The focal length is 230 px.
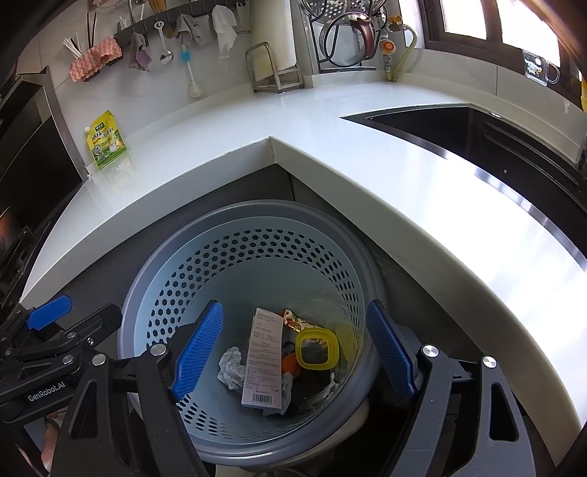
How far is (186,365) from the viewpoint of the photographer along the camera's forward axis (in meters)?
0.070

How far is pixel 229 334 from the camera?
0.374m

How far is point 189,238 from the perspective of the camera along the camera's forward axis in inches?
10.42

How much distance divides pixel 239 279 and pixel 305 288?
0.102 meters

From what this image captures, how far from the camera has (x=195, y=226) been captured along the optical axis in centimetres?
26.0

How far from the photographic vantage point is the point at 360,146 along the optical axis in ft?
0.592

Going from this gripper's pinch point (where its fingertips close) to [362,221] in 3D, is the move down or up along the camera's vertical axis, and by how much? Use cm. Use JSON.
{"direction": "up", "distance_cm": 5.8}

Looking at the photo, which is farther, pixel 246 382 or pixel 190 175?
pixel 246 382

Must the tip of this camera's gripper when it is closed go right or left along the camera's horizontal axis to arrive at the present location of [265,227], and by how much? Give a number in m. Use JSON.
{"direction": "left", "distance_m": 0.038}

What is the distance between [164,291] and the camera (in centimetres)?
25.4

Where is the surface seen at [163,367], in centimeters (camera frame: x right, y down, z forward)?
(-4.9, 4.3, 6.5)

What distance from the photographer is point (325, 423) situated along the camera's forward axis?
10.9 cm

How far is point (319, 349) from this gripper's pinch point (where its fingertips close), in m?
0.234

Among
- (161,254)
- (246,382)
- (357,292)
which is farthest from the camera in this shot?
(246,382)

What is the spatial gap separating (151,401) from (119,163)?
621 millimetres

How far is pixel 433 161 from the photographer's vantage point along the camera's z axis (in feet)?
0.492

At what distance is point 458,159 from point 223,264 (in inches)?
12.34

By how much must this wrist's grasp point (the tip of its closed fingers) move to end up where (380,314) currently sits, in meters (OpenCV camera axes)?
(0.039, -0.007, -0.033)

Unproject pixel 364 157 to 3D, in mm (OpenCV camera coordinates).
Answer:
(56, -74, 165)

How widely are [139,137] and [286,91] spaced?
1.665ft

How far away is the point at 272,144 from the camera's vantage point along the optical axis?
9.50 inches

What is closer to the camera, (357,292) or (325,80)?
(357,292)

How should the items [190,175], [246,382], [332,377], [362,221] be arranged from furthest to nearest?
[332,377] → [246,382] → [190,175] → [362,221]

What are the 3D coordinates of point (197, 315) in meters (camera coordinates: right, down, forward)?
(-0.146, 0.098, 0.308)

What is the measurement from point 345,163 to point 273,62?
52.1 centimetres

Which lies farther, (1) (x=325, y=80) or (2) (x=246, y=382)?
(1) (x=325, y=80)

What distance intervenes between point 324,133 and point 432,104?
29.3cm
